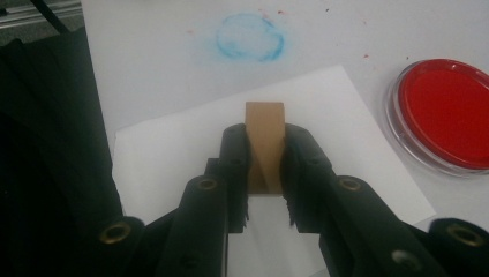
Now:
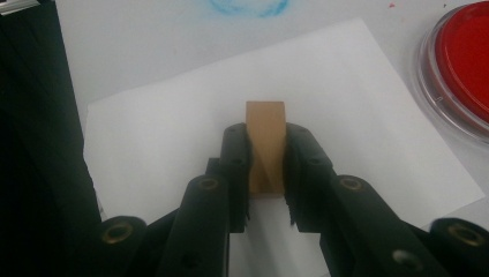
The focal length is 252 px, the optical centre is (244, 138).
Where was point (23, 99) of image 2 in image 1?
[46, 121]
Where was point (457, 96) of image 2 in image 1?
[414, 133]
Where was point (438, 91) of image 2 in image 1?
[401, 129]
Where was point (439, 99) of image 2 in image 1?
[402, 135]
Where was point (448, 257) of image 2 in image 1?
on the gripper
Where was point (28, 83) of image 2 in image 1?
[51, 106]
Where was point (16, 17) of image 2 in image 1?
[42, 47]
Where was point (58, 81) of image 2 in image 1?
[77, 105]
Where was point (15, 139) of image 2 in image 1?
[39, 156]
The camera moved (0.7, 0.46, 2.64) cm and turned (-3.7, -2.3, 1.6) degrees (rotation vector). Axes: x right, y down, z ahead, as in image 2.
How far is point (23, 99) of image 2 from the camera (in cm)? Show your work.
In image 1: (46, 121)
Lens distortion: small
Without the rotation = (46, 121) rotated by (3.7, 2.3, -1.6) degrees = (60, 111)
Shift in x = 60 − 23 = 37 px
Pixels from centre = 60 − 244 = -184 px
Depth = (focal length × move right − pixels from centre × move ahead) ÷ shift = (252 × 0.7 − (-184) × 2.64) ÷ 37 = (176.4 − (-485.76)) ÷ 37 = 662.16 ÷ 37 = 17.9 cm
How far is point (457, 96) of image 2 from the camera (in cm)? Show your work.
In image 1: (414, 133)
Lens distortion: small
Without the rotation = (414, 133) rotated by (3.7, 2.3, -1.6) degrees = (429, 111)
Shift in x = 429 − 457 = -28 px
Pixels from centre = 429 − 244 = 185 px
Depth = (focal length × move right − pixels from centre × move ahead) ÷ shift = (252 × 0.7 − 185 × 2.64) ÷ (-28) = (176.4 − 488.4) ÷ (-28) = -312 ÷ (-28) = 11.1 cm
